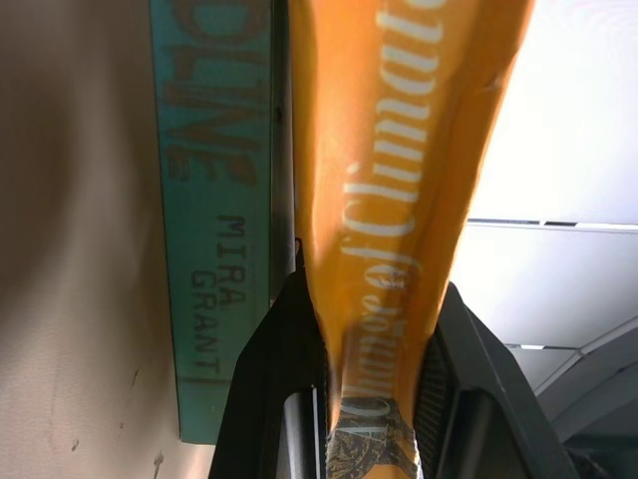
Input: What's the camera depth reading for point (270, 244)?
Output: approximately 3.6 inches
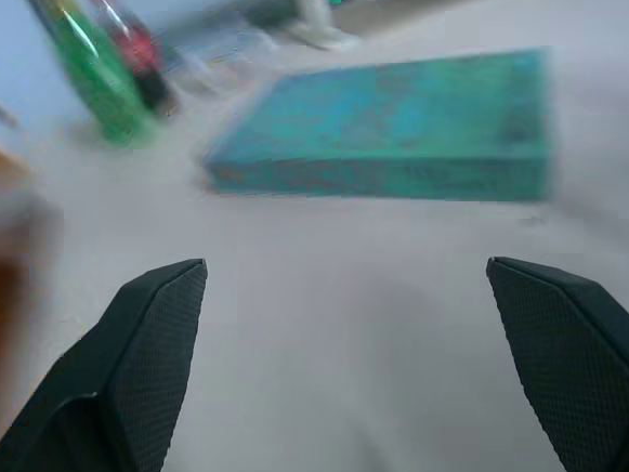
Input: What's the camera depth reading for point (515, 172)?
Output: approximately 9.7 inches
